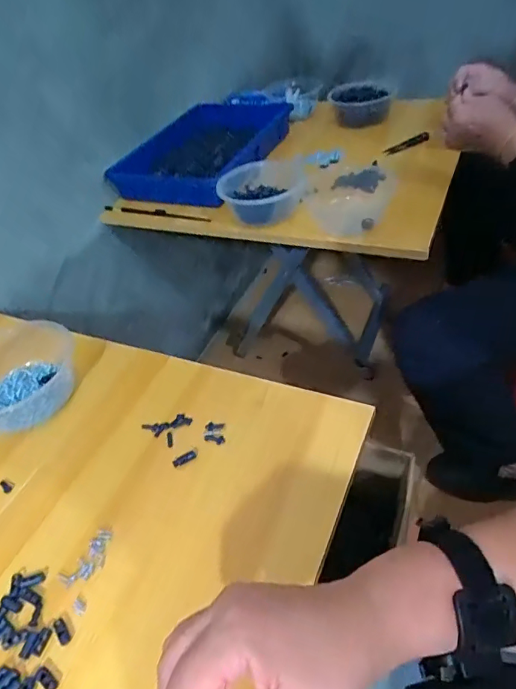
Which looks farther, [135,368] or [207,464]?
[135,368]

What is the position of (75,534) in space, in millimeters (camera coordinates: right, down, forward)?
(-160, 167, 412)

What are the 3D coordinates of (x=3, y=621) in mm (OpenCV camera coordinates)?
(-198, 215, 365)

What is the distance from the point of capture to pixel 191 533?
404 millimetres

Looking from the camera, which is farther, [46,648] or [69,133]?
[69,133]

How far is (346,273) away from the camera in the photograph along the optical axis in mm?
1231

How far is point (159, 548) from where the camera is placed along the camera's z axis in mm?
398

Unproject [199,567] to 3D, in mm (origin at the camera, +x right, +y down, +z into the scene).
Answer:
(-48, 183, 386)

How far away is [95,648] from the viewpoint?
349 mm

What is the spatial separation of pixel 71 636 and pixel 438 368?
0.617 metres

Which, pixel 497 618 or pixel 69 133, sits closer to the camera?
pixel 497 618

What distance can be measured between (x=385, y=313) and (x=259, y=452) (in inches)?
28.01

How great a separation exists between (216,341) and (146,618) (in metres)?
0.843

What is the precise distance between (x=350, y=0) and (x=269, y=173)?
0.258 metres

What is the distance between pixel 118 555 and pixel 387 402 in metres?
0.786

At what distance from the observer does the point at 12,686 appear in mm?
333

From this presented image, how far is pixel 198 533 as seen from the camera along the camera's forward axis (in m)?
0.403

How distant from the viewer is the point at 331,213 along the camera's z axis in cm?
69.4

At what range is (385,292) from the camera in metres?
1.081

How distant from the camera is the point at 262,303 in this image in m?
1.152

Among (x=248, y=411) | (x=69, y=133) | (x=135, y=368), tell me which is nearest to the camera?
(x=248, y=411)

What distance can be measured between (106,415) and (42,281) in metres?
0.365

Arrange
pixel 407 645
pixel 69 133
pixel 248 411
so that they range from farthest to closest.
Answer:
1. pixel 69 133
2. pixel 248 411
3. pixel 407 645
